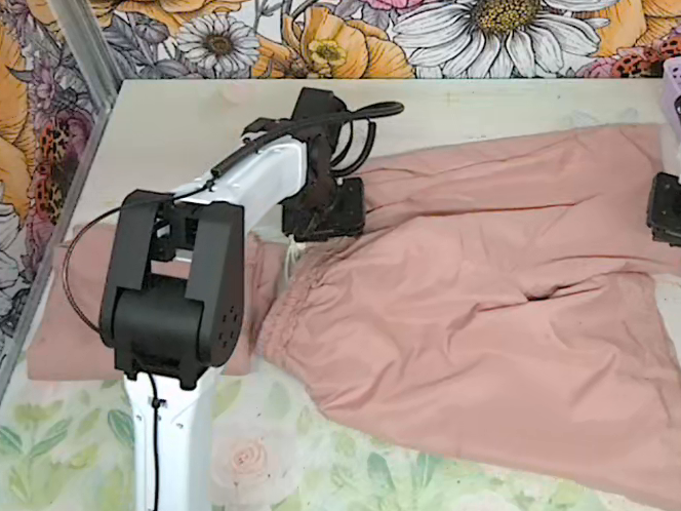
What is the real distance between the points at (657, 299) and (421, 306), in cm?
30.4
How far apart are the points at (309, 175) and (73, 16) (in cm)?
57.8
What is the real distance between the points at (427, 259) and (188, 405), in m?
0.400
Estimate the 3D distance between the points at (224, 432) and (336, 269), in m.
0.223
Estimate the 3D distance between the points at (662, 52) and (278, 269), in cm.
68.1
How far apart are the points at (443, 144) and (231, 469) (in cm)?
53.8
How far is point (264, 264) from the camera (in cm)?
101.1
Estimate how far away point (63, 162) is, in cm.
113.9
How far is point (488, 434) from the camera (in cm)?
85.7
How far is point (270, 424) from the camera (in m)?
0.901
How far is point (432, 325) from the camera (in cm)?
95.7
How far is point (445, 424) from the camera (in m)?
0.869
